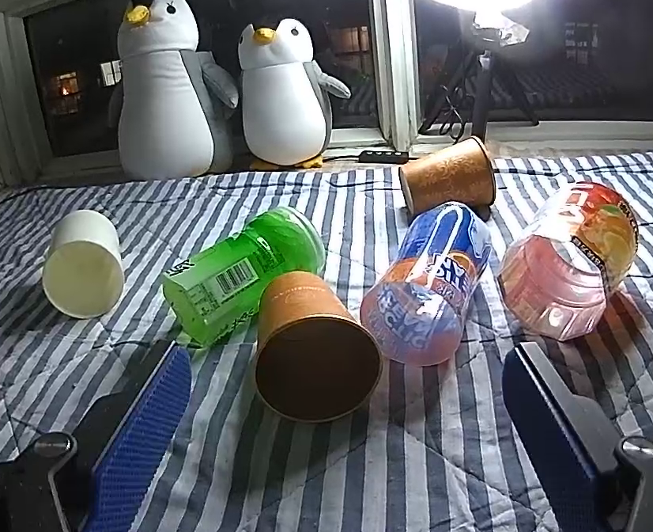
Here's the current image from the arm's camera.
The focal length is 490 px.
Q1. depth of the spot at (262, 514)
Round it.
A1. 23 centimeters

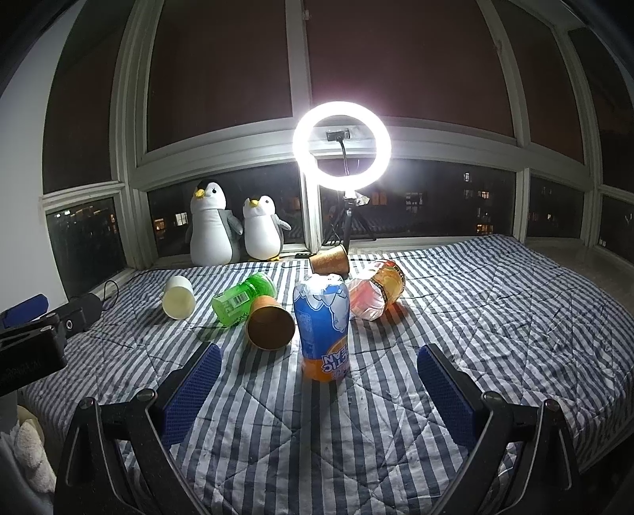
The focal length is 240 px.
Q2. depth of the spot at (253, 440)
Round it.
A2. 22 centimeters

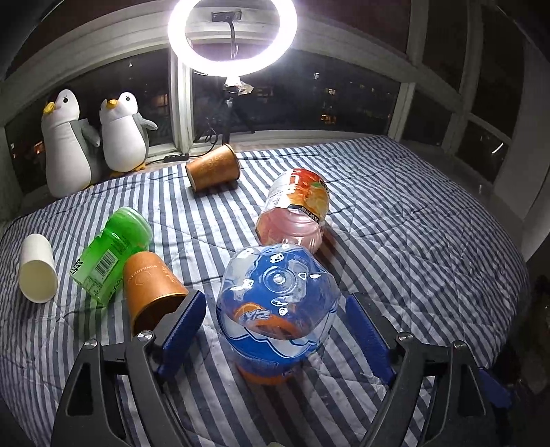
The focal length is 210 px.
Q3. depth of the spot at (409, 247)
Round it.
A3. 31 centimeters

